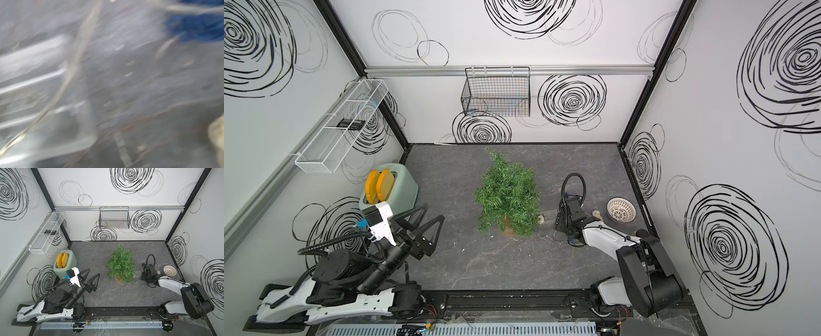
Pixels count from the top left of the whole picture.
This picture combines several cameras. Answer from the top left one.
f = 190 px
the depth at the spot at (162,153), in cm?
The spot at (162,153) appears at a camera distance of 10.2 cm.
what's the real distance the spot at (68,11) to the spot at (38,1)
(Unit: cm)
The segment joining the spot at (68,11) and the spot at (38,1) has a length of 1.9 cm.
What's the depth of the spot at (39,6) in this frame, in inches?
In this image, the depth of the spot at (39,6) is roughly 4.2 in.
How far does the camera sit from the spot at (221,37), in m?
The distance between the lens and the spot at (221,37) is 0.101 m.
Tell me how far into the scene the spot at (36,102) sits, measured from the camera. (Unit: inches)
The camera is separated from the spot at (36,102) by 4.1 in.
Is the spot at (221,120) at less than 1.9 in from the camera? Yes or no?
no
